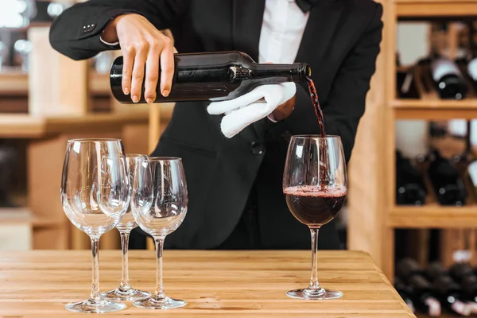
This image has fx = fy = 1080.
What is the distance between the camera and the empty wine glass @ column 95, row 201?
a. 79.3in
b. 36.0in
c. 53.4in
c
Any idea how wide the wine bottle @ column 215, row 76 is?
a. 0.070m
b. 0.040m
a
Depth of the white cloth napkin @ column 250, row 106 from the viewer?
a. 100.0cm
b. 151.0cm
b
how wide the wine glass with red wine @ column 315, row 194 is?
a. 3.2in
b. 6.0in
a
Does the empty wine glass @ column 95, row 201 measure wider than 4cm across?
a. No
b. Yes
b
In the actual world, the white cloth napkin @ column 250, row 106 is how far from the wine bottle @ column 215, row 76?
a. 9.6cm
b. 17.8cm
a
